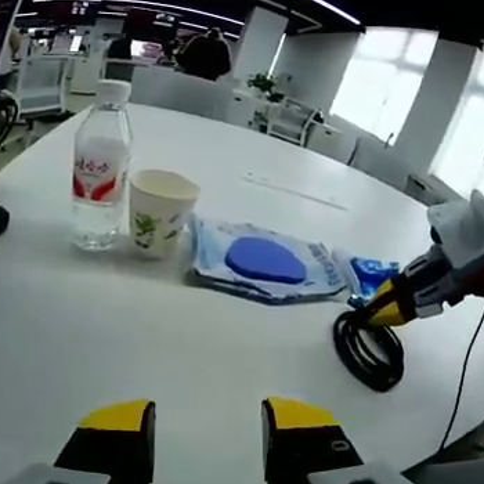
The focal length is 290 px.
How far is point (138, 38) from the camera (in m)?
2.468
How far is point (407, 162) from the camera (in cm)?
257.4
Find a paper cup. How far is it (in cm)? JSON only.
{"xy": [162, 217], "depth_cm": 27.8}
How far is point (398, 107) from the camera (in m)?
2.695
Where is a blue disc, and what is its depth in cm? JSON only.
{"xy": [260, 259], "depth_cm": 35.5}
